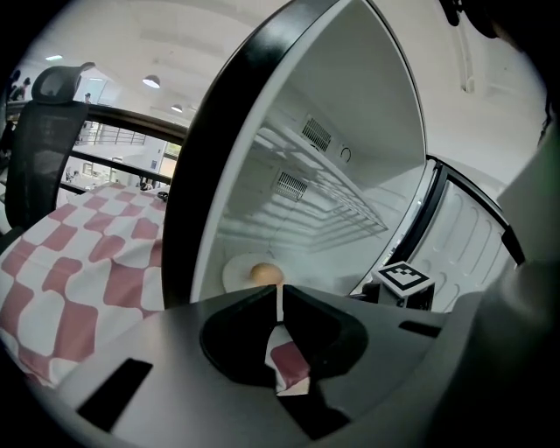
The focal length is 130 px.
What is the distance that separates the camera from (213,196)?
0.061 m

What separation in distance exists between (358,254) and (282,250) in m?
0.215

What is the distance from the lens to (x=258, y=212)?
0.317 m

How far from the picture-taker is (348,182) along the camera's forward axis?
0.412 feet

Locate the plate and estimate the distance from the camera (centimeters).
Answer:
[234, 273], 21.8 centimeters

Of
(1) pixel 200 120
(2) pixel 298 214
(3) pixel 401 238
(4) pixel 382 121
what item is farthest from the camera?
(2) pixel 298 214

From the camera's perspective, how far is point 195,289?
8.3 centimetres

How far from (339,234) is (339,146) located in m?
0.259

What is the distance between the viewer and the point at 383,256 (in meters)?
0.271

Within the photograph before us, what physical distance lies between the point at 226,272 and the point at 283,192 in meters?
0.222

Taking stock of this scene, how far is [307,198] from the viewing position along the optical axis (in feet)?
1.199

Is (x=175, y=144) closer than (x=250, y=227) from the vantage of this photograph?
No

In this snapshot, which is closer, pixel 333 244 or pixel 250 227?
pixel 250 227

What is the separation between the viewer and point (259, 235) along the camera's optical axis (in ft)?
1.150

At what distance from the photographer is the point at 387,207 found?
11.11 inches

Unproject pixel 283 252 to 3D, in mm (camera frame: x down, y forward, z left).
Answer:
(87, 379, -11)

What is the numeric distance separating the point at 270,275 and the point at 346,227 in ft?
0.897

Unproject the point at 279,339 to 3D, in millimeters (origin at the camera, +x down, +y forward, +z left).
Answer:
(208, 191, -1)
